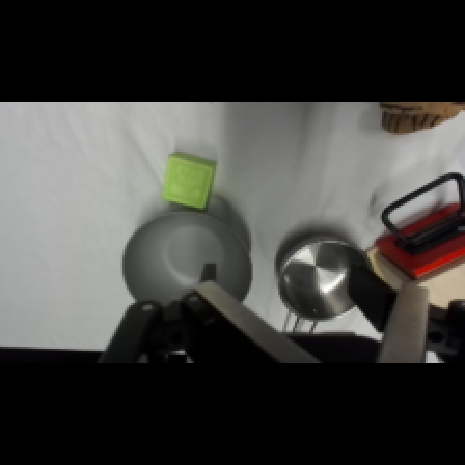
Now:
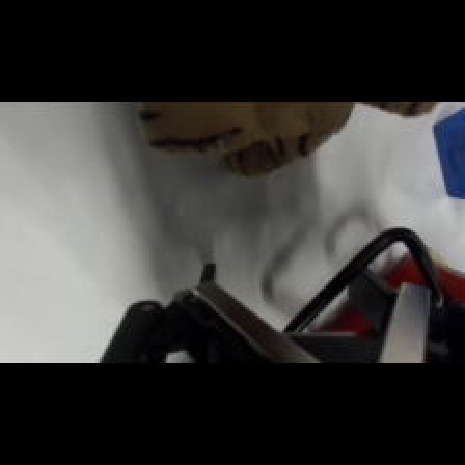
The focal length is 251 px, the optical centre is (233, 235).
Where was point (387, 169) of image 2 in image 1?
[448, 152]
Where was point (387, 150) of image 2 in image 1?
[452, 143]
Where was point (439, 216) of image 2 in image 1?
out of view
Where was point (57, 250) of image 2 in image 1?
[289, 145]
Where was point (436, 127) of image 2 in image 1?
out of view
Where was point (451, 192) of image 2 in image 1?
out of view
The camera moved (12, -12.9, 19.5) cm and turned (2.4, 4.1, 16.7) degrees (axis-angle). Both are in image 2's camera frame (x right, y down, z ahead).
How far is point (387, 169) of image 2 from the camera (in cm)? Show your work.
Match in image 1: (448, 152)
Lens distortion: small
Without the rotation = (448, 152) rotated by (-2.4, -4.1, -16.7) degrees = (387, 116)
Disparity in y = 116 - 169 = -53 px
Pixels from centre = 116 - 235 = -119 px
Depth = (focal length * move down - pixels from centre * move ahead) / disparity = (251 * (-12.9) - (-119) * 19.5) / (-53) = (-3237.9 - (-2320.5)) / (-53) = -917.4 / (-53) = 17.3 cm
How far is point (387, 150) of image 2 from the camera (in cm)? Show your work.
Match in image 1: (452, 143)
Lens distortion: small
Without the rotation = (452, 143) rotated by (-2.4, -4.1, -16.7) degrees = (388, 107)
Disparity in y = 107 - 150 = -43 px
Pixels from centre = 107 - 235 = -128 px
Depth = (focal length * move down - pixels from centre * move ahead) / disparity = (251 * (-12.9) - (-128) * 19.5) / (-43) = (-3237.9 - (-2496)) / (-43) = -741.9 / (-43) = 17.3 cm
